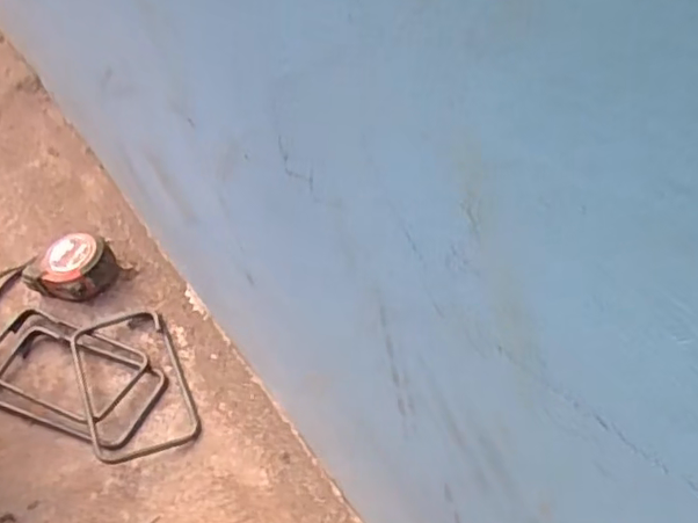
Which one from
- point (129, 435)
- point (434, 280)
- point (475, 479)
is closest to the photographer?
point (434, 280)

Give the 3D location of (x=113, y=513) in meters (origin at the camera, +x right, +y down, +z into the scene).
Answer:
(-0.178, 0.190, 0.491)

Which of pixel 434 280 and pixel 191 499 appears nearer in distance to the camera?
pixel 434 280

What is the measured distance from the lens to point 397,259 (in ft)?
0.70

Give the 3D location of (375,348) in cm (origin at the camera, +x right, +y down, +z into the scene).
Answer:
(1.1, 3.7, 27.3)

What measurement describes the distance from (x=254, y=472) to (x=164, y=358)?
14.5 cm

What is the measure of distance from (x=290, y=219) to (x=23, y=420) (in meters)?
0.40

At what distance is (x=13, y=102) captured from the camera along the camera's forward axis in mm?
849

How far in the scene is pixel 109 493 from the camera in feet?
1.64

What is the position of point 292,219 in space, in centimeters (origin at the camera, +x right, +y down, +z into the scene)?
(-2.4, -1.8, 28.3)

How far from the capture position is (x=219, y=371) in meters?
0.57

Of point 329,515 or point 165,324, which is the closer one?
point 329,515

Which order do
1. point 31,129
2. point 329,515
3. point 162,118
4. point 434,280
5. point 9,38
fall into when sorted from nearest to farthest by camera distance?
point 434,280 < point 162,118 < point 329,515 < point 31,129 < point 9,38

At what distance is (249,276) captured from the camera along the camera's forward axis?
0.41 meters

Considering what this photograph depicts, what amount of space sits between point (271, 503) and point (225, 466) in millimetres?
50

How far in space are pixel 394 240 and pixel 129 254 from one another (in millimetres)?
520

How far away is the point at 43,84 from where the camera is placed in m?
0.86

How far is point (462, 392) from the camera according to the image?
0.22 meters

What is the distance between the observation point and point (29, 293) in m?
0.64

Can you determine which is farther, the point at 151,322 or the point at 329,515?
the point at 151,322

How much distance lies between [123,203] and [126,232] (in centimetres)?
4.2

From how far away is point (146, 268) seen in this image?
2.165 ft

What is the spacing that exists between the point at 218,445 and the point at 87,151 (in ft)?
1.39
